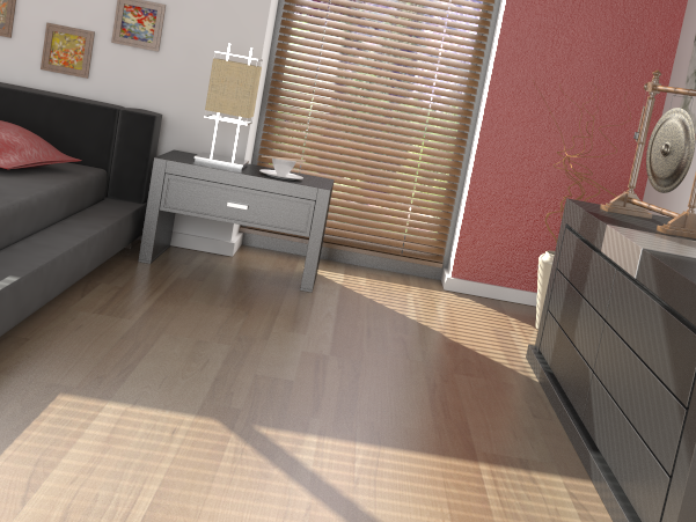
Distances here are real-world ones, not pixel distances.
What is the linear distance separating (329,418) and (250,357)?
50 cm

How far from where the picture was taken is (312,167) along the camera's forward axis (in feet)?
15.8

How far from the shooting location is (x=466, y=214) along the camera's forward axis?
464cm

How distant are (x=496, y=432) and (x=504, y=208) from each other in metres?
1.93

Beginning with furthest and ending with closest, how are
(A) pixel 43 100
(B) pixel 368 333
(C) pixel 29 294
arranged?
(A) pixel 43 100
(B) pixel 368 333
(C) pixel 29 294

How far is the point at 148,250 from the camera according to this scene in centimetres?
416

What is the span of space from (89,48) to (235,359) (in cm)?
194

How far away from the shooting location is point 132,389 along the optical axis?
2715 millimetres

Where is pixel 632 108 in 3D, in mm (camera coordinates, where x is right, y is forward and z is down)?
(1285, 4537, -690)

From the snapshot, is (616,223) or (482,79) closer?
(616,223)

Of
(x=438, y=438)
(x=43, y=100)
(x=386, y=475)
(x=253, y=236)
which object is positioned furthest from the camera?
(x=253, y=236)

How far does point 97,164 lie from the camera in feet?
14.3

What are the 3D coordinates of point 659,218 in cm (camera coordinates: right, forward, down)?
(109, 352, -15)

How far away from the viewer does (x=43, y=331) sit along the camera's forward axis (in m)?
3.07

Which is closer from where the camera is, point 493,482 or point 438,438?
point 493,482

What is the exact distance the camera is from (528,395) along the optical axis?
3.28 metres

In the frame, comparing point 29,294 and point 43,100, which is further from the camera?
point 43,100

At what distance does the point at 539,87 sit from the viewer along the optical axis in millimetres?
4531

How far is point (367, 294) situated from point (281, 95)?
1065 mm

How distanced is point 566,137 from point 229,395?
7.82 ft

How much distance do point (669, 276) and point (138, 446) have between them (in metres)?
1.27

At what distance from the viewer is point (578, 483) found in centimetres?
258

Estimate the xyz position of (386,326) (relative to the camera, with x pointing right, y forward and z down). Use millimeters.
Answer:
(144, 3829, 245)
